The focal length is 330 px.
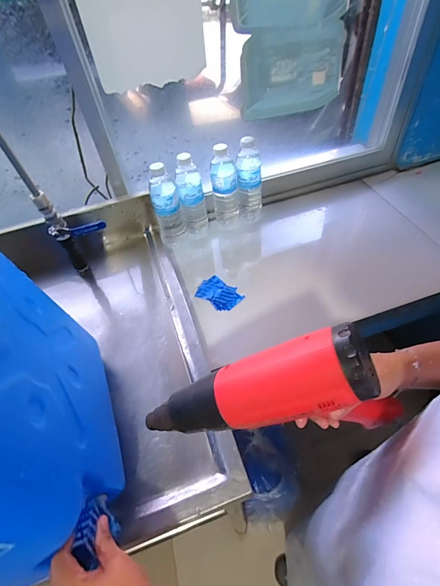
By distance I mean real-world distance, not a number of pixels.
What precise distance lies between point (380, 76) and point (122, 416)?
101.2 cm

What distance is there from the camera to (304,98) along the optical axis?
2.414 ft

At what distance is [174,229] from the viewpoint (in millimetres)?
806

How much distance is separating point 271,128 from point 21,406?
29.47 inches

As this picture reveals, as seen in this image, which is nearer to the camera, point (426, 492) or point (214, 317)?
point (426, 492)

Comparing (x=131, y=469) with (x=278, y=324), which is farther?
(x=278, y=324)

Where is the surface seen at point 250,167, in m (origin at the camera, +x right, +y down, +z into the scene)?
(0.075, -0.306, 0.797)

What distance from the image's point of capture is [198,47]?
64.2 cm

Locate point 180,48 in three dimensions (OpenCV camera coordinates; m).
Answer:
(-0.079, -0.490, 0.657)

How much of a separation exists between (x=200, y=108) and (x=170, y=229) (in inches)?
38.76

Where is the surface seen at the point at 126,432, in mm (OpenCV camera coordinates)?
(-146, 218, 513)

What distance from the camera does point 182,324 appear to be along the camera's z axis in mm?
620

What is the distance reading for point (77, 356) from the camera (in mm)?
457

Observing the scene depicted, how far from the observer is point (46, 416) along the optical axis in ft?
1.043

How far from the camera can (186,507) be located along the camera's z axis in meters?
0.433

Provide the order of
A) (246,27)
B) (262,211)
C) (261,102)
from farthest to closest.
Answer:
1. (262,211)
2. (261,102)
3. (246,27)

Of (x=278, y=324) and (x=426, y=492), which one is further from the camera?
(x=278, y=324)

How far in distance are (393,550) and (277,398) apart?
5.29 inches

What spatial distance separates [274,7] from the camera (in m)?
0.580

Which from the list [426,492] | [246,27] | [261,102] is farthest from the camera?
[261,102]

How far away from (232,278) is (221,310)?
0.288m

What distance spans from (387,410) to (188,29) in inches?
27.97

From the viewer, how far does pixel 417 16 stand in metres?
0.684
